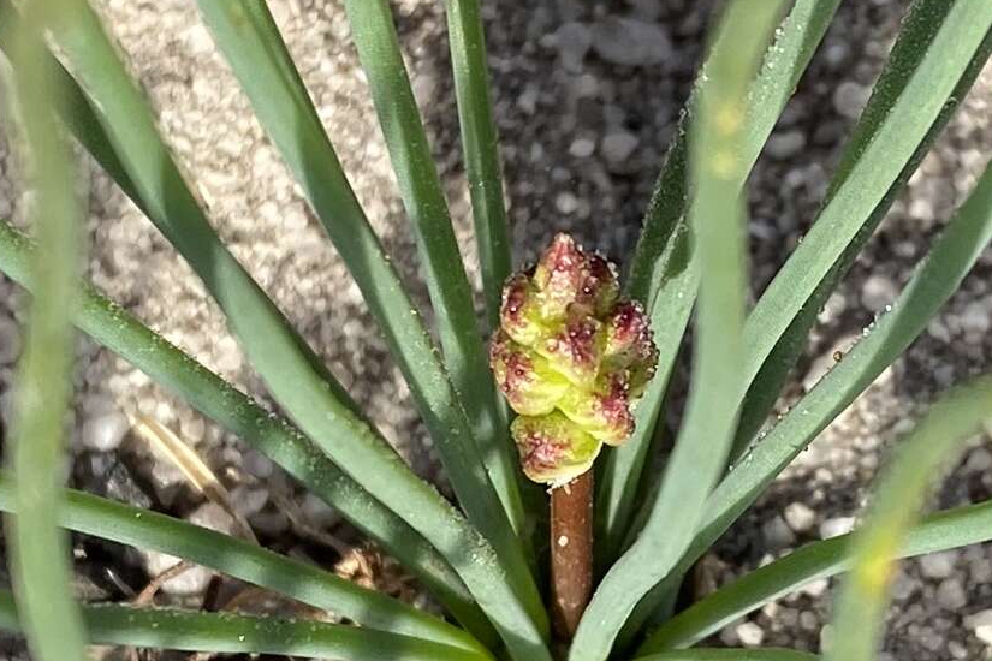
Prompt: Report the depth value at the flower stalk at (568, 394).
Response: 16.6 cm.

